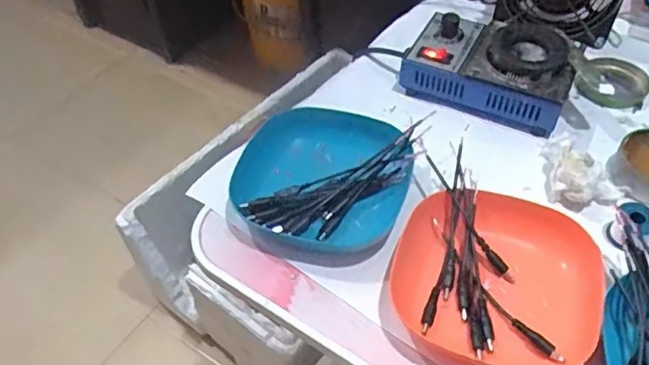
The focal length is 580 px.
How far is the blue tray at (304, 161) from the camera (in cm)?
47.8
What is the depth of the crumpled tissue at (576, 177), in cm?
48.1
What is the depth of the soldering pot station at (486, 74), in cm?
55.2
